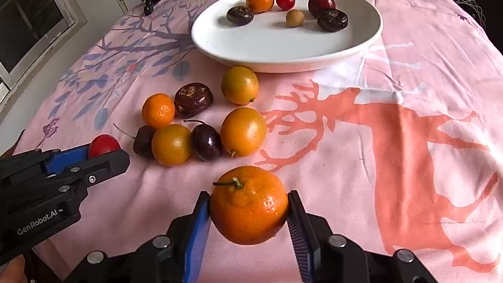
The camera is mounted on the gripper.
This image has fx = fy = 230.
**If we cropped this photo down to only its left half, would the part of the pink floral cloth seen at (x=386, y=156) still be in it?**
No.

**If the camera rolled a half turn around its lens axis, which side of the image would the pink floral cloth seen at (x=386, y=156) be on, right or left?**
Left.

